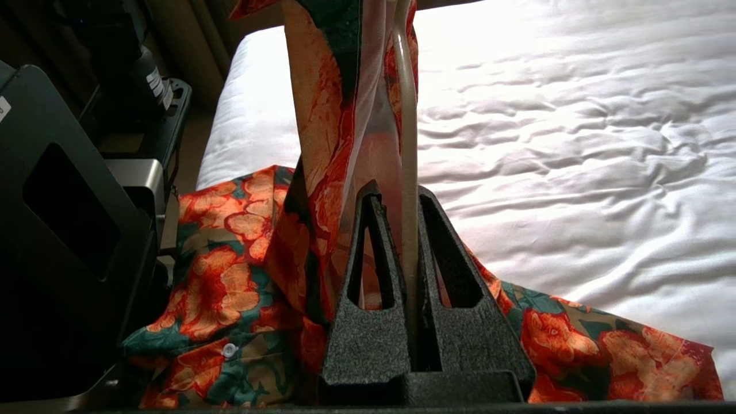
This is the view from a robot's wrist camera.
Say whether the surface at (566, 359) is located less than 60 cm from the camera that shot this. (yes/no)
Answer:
yes
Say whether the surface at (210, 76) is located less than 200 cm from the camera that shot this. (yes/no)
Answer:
yes
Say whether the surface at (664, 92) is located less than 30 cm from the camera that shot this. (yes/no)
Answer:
no
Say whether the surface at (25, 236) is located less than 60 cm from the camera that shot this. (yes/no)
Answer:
yes
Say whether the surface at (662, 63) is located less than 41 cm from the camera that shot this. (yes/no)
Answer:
no
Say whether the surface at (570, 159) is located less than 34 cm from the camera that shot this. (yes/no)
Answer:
no
